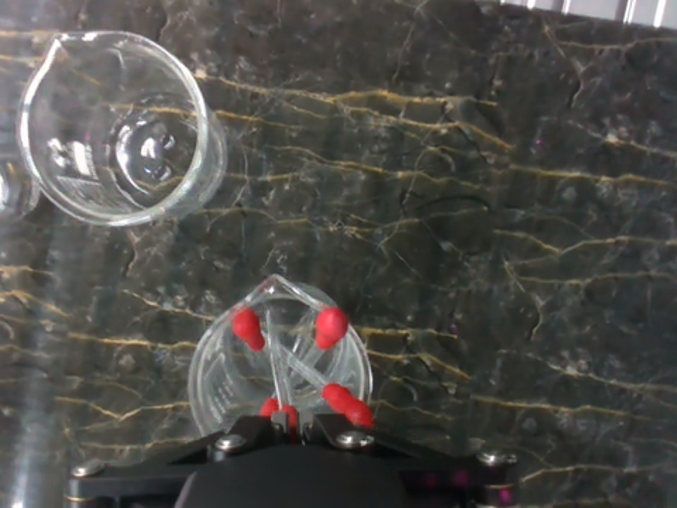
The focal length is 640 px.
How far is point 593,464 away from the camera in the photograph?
41.0 centimetres

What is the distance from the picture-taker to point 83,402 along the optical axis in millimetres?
391

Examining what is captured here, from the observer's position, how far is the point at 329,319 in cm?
24.9

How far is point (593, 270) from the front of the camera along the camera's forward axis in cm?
40.2

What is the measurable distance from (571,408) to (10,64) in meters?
0.403

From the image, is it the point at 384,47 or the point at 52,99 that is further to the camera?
the point at 384,47

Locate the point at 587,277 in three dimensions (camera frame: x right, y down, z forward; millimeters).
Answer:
(153, 14, 402)

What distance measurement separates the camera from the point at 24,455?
15.40 inches

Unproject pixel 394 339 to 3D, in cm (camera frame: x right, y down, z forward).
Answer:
(3.4, 5.3, 39.8)

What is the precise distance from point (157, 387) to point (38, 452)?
8.5cm

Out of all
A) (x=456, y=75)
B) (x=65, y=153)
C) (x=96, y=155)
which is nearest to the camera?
(x=65, y=153)

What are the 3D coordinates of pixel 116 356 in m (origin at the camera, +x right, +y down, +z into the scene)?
(-0.138, 0.064, 0.390)

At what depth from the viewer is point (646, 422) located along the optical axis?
0.410 metres

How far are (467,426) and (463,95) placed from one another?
0.671 ft

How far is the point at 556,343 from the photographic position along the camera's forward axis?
1.325 feet

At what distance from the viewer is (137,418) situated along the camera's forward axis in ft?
1.291

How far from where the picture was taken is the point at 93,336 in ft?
1.276

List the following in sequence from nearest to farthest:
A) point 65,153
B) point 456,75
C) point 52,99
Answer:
point 52,99 < point 65,153 < point 456,75

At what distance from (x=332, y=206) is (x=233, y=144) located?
71mm

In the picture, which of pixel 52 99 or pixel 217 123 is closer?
pixel 52 99

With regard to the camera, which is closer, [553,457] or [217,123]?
[217,123]

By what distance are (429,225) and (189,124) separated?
15.9cm

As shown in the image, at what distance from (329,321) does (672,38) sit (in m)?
0.296
